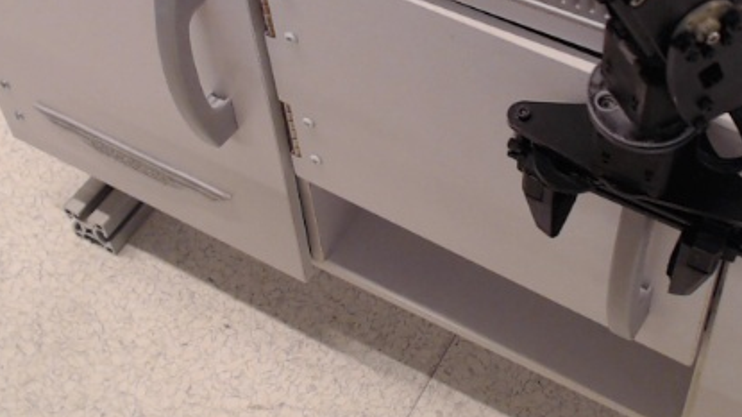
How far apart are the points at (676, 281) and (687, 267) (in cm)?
1.9
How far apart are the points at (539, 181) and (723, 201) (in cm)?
7.0
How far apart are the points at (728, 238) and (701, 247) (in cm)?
1.2
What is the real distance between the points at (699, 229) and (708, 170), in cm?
2.2
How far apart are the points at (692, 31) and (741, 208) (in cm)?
11.5
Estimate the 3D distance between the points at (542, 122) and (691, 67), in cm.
11.1
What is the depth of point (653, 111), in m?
0.34
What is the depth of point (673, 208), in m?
0.39
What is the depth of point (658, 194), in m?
0.39
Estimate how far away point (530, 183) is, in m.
0.42
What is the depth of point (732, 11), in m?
0.30
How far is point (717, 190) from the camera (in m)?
0.39
